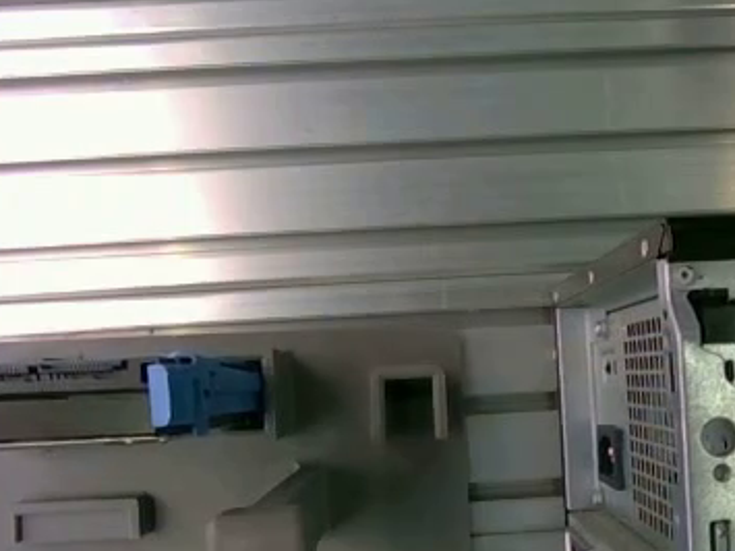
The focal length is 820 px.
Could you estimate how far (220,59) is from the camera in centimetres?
39.6

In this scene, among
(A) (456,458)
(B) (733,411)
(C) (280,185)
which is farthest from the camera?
(C) (280,185)

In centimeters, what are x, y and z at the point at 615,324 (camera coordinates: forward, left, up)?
(31.5, -9.8, -1.9)

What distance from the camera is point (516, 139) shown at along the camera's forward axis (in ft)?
1.263

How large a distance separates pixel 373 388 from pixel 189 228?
121 millimetres

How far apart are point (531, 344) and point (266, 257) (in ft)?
0.422

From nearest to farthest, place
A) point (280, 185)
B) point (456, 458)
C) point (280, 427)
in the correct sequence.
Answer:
point (280, 427), point (456, 458), point (280, 185)

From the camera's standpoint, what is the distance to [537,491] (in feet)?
1.199

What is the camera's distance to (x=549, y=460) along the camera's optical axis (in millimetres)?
366

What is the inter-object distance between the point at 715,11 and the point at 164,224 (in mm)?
278

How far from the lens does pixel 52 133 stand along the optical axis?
0.397 m

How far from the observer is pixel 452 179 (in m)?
0.384

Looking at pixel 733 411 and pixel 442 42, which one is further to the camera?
pixel 442 42

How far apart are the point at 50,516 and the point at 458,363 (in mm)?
192

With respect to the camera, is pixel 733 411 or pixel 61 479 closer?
pixel 733 411

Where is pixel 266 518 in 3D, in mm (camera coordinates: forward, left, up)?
(229, 29, -69)

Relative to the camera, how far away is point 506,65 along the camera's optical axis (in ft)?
1.277

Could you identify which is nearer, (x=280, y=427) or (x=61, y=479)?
(x=280, y=427)

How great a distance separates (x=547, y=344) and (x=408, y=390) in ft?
0.236

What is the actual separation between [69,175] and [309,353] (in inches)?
5.48

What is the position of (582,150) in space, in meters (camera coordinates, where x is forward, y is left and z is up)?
(0.383, -0.101, 0.058)

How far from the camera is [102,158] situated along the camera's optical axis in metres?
0.394

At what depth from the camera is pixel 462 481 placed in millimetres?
362
